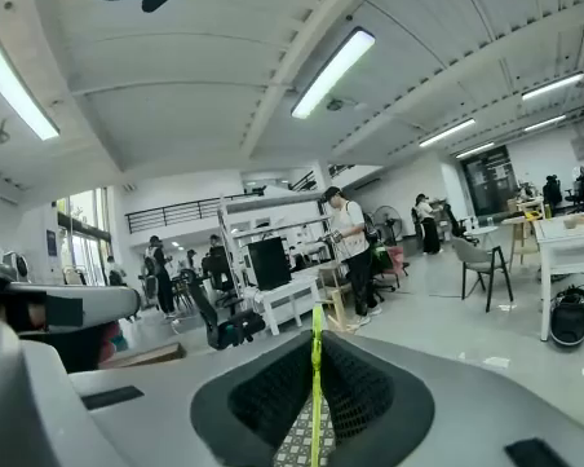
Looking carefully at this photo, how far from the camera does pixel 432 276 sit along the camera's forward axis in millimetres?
2590

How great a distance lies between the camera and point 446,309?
1620mm

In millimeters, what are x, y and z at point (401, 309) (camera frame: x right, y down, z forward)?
(1288, 923, 2011)

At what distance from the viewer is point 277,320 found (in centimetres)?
249.1

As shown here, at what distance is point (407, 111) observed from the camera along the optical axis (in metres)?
2.64

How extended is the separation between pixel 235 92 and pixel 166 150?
1.42 m

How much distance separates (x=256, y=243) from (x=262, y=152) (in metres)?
2.19

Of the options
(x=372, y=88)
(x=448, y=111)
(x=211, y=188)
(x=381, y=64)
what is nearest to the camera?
(x=381, y=64)

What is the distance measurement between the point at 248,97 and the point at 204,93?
0.50 metres

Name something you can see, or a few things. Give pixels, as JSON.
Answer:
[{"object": "star stick", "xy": [315, 415]}]

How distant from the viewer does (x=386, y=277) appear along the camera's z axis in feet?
10.55

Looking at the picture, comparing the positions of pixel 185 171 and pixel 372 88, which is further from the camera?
pixel 185 171

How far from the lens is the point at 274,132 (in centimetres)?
290.1

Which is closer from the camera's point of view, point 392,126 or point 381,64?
point 381,64

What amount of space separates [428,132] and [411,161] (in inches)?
37.09

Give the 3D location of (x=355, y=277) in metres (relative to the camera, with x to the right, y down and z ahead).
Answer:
(0.727, 0.508, 2.120)

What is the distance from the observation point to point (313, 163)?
12.291ft

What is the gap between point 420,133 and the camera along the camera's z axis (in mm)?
3505
